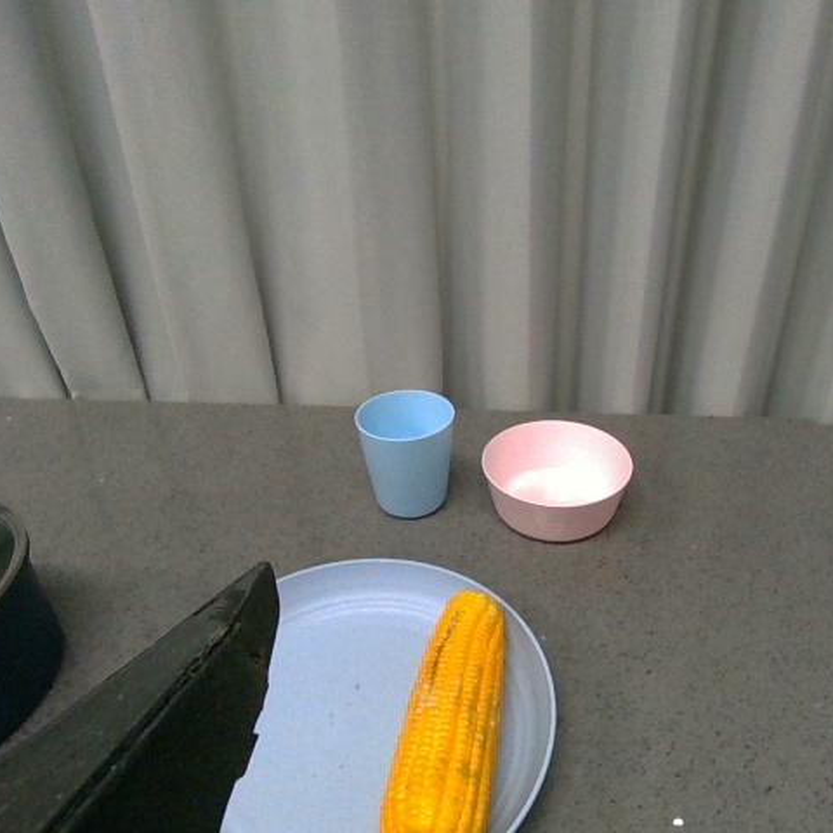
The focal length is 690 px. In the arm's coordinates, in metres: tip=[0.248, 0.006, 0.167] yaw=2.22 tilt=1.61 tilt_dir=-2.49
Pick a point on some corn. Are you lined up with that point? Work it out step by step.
Corn: at (443, 767)
Spot straight below the gripper: below the picture
Gap right in the picture: about -0.035 m
Gap up in the picture: about 0.129 m
Picture right, in the arm's axes = (cos(yaw), sin(yaw)) = (cos(2.22), sin(2.22)) = (-0.605, 0.797)
Picture up, in the arm's axes = (-sin(yaw), cos(yaw)) = (-0.797, -0.605)
Move = gap right * picture right + gap up * picture up = -0.035 * (-0.605, 0.797) + 0.129 * (-0.797, -0.605) = (-0.082, -0.106) m
Goal = tip + move = (0.248, 0.006) + (-0.082, -0.106) = (0.166, -0.100) m
Distance to move = sqrt((-0.082)^2 + (-0.106)^2) = 0.134 m
Lined up (within 0.02 m)? 0.134 >= 0.02, so no
